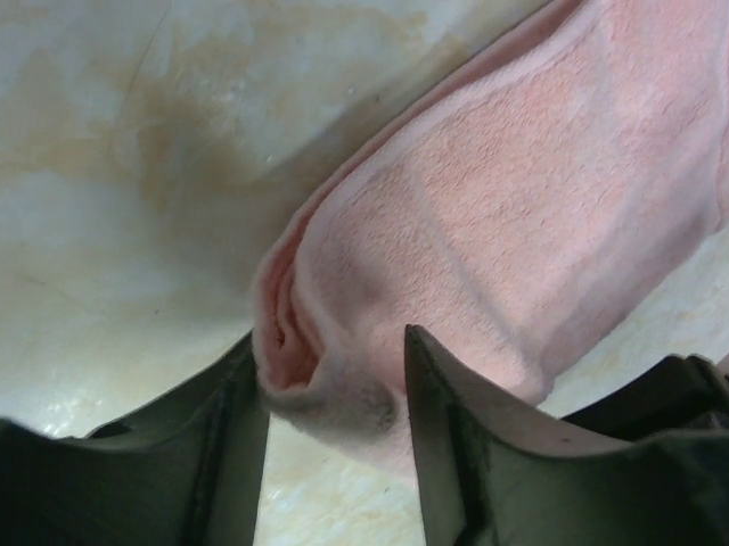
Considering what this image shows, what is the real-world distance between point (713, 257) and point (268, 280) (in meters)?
0.38

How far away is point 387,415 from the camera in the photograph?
0.473 feet

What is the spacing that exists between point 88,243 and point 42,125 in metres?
0.03

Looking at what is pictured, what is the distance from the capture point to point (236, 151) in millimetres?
126

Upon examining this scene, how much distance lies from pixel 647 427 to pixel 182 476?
216 millimetres

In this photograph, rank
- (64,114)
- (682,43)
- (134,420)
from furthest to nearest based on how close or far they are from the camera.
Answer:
(682,43) > (64,114) > (134,420)

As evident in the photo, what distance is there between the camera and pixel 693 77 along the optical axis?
0.21 metres

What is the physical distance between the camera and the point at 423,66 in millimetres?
145

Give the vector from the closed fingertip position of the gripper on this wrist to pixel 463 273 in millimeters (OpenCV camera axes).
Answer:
(44, -19, 33)

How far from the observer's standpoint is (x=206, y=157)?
4.79 inches

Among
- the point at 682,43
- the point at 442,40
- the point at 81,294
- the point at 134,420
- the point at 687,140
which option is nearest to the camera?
the point at 134,420

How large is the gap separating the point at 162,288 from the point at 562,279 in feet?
0.56

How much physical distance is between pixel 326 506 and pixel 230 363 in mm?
176

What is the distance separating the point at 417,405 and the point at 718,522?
0.309ft

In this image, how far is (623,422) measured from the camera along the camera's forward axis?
8.68 inches

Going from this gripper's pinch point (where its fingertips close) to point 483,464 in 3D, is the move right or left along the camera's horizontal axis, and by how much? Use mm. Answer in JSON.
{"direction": "right", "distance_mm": 25}

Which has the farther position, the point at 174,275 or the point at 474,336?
the point at 474,336

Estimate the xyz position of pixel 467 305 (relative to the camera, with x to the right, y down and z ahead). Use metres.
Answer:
(0.039, 0.012, 0.191)

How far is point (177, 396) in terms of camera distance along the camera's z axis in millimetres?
89

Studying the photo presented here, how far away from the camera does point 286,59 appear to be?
0.12 meters

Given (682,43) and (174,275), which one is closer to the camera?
(174,275)

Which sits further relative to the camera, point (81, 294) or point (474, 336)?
point (474, 336)

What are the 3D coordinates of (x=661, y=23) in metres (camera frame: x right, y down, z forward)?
(0.106, -0.090, 0.181)

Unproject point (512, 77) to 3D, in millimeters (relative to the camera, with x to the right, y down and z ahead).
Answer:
(45, -60, 152)

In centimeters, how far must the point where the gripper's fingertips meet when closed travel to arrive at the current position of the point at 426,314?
4.3

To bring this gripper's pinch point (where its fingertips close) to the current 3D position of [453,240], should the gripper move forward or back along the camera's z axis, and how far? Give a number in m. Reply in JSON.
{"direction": "forward", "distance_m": 0.023}

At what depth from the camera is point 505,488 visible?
0.06m
